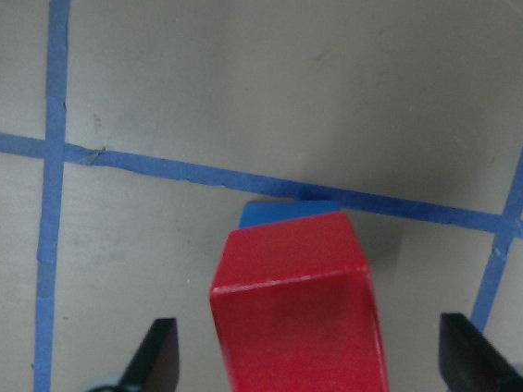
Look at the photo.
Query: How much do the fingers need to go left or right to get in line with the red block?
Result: 0.6 cm left
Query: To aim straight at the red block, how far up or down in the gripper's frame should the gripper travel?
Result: 2.3 cm up
